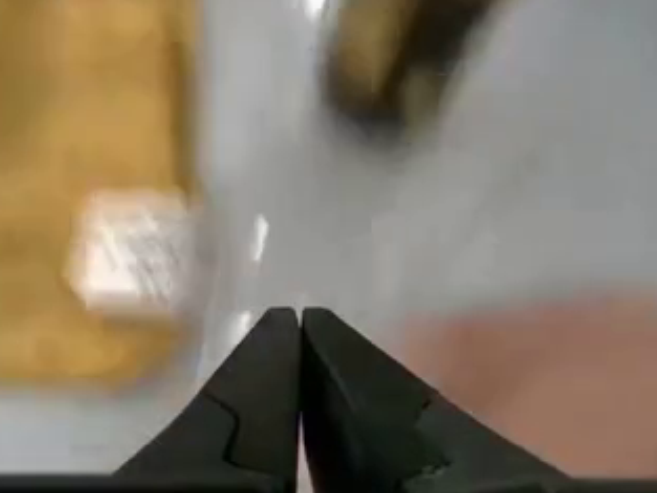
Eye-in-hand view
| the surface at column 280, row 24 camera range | 0.264m |
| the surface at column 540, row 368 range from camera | 0.210m |
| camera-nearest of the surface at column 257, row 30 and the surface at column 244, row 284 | the surface at column 244, row 284 |
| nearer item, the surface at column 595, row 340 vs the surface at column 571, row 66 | the surface at column 595, row 340 |
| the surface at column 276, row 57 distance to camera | 0.258m |
